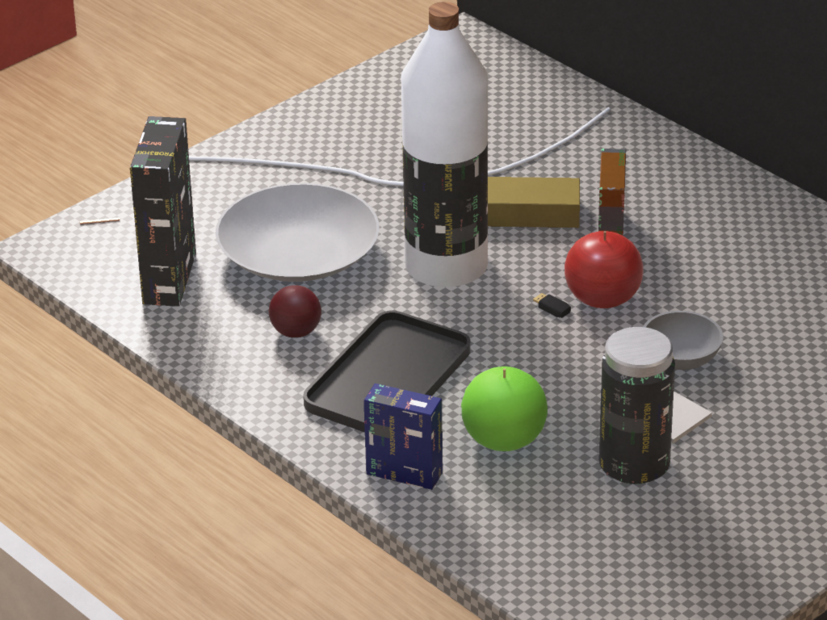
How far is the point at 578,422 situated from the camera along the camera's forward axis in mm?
2746

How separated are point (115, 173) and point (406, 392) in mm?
2211

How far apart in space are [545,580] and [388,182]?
26.35 inches

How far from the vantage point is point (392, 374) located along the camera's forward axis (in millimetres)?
2808

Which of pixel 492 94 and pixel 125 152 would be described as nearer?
pixel 492 94

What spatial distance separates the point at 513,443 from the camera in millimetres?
2678

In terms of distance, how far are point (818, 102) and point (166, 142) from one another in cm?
70.3

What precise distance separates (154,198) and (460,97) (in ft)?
1.077

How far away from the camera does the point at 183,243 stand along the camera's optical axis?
291.3 centimetres

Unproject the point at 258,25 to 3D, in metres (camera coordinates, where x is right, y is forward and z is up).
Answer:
(-0.286, 5.159, 0.527)

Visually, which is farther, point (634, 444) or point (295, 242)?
point (295, 242)

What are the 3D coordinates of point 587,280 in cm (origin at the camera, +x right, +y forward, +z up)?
(17.8, 285.4, 3.0)

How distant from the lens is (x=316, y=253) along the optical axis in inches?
117.26

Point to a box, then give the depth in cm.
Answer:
(163, 211), 284.0 cm

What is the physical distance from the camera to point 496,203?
300.1 cm

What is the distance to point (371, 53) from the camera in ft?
16.638

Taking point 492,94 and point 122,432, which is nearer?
point 492,94

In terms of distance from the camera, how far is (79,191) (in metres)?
4.725
